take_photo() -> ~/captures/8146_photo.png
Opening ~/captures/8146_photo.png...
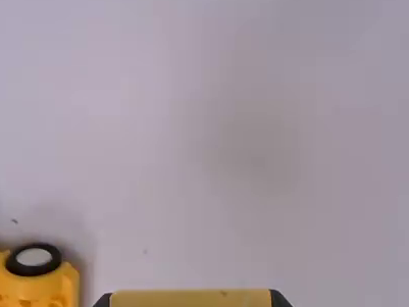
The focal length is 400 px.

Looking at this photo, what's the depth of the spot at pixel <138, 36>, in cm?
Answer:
18 cm
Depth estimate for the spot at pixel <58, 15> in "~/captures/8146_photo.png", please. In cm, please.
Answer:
19 cm
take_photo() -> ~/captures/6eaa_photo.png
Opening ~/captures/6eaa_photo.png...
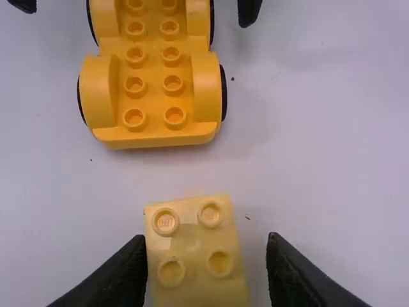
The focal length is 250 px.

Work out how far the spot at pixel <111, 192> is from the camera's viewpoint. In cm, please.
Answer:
11 cm
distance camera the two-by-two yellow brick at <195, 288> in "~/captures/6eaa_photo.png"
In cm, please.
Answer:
8 cm
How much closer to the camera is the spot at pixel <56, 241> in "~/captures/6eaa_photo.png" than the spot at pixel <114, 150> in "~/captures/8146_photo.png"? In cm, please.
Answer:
10 cm
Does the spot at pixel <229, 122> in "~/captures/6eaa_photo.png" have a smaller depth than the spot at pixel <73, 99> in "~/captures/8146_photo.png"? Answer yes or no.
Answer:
Yes
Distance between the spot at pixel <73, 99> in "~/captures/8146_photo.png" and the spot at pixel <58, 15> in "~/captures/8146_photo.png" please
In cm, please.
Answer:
4 cm
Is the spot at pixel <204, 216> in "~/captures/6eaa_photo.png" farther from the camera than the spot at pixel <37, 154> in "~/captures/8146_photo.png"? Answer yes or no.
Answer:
No
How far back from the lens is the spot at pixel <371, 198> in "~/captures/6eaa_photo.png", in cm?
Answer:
12 cm
